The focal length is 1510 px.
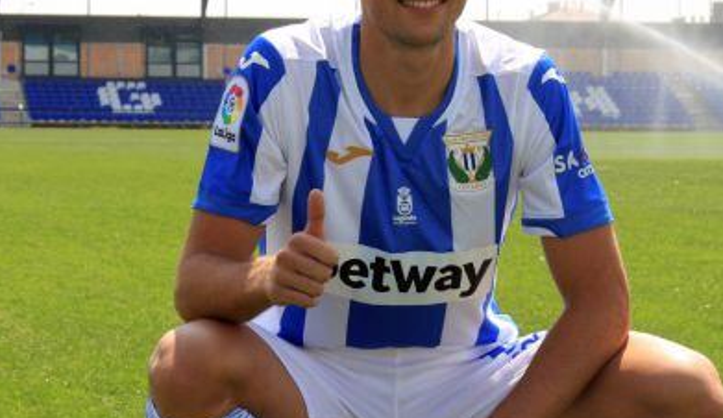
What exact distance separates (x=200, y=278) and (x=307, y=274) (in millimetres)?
374

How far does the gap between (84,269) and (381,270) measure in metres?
6.58

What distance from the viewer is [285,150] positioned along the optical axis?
325 centimetres

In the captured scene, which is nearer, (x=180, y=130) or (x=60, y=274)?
(x=60, y=274)

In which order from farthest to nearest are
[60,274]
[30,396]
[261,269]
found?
[60,274]
[30,396]
[261,269]

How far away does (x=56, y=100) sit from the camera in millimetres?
49307

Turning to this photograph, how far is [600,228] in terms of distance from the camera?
3.22m

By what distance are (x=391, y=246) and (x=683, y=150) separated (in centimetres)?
2819

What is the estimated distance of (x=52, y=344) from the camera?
6.79 metres

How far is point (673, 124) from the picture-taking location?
5045cm

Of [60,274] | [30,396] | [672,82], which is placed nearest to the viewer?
[30,396]

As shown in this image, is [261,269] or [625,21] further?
[625,21]

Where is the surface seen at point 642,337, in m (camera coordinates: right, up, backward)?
(0.60, -0.28, -3.22)

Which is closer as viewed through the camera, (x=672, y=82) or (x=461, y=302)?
(x=461, y=302)

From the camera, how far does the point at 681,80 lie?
5526 centimetres

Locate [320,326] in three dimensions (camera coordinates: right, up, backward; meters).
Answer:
(-0.09, -0.26, -3.32)

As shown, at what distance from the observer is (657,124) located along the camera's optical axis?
1986 inches

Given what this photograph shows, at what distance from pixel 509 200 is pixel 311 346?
1.79ft

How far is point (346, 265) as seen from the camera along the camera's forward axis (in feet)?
10.6

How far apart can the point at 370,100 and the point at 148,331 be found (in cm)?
411

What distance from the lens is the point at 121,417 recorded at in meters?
5.31

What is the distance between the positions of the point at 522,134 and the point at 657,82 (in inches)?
2060

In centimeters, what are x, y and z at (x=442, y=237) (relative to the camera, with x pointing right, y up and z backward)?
(18, -6, -326)
